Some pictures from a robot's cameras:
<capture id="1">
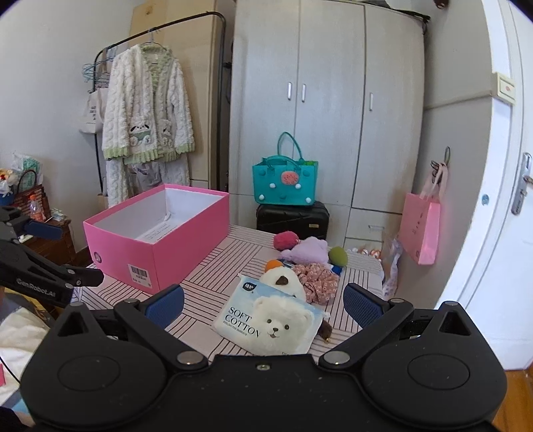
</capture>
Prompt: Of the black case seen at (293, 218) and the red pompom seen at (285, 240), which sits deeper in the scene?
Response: It would be the black case.

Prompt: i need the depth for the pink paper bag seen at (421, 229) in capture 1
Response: It's roughly 88.4 cm from the lens.

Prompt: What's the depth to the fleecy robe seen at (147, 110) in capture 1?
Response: It's roughly 103.0 cm from the lens.

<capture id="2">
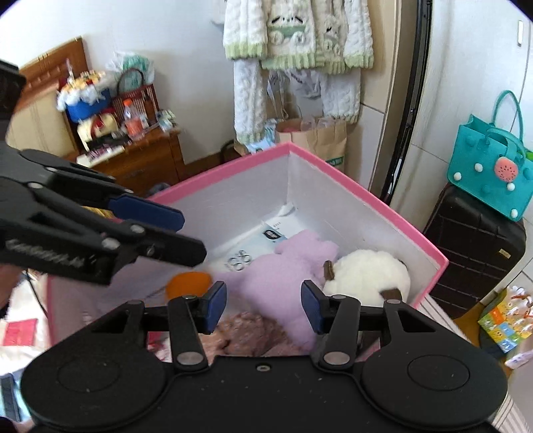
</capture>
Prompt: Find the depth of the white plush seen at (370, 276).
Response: I'd estimate 18.3 cm.

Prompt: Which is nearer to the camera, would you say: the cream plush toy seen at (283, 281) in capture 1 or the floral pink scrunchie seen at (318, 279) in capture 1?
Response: The cream plush toy is the nearer one.

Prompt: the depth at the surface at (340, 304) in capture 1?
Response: Maybe 41.4 cm.

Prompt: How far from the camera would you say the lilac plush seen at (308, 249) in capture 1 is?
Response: I'd say 49.8 cm.

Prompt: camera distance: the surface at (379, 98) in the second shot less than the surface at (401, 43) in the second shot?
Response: No.

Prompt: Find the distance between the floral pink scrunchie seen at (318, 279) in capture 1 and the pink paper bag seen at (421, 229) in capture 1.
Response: Around 72.5 cm, point to point.

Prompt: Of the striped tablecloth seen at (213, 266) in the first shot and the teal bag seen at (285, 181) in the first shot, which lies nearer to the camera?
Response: The closer one is the striped tablecloth.

